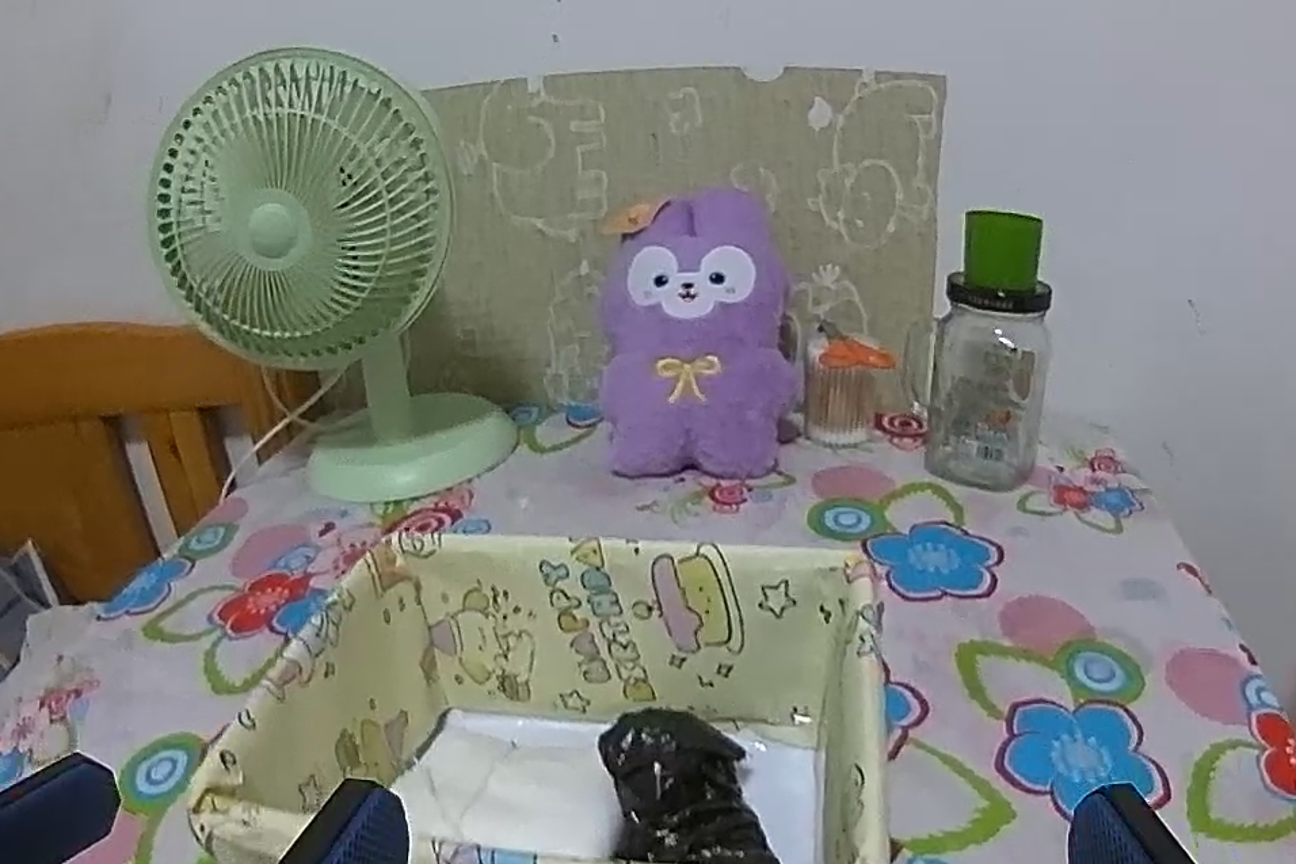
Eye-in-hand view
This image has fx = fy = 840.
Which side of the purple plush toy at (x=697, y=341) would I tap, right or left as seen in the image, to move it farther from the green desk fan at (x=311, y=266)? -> Left
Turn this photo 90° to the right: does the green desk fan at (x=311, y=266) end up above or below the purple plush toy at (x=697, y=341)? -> Above
